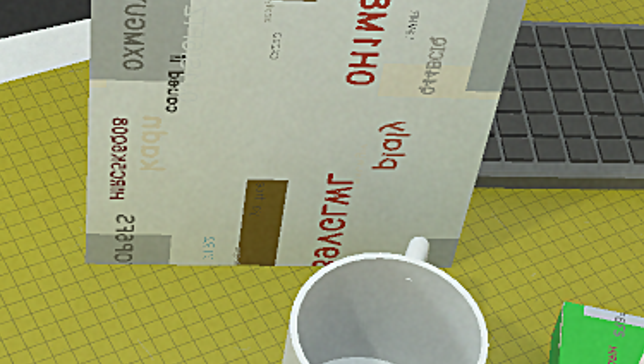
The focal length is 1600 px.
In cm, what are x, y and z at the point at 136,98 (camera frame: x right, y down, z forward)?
(-8.6, -3.9, 74.6)

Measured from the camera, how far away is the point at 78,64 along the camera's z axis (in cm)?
93.1

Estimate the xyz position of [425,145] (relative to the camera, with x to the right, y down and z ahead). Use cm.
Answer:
(5.1, -1.8, 78.6)

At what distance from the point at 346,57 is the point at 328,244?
13.5cm

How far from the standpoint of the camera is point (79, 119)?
902 millimetres

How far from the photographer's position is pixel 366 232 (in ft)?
2.73

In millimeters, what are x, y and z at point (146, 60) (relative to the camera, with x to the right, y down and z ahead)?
(-79, -55, 729)

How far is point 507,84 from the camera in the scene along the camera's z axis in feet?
3.08

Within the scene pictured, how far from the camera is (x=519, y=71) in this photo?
3.108ft

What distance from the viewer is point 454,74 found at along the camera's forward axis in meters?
0.75

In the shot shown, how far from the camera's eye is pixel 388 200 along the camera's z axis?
2.672 ft

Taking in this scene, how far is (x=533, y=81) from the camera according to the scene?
3.093 ft

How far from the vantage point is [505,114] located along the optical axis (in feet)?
3.02
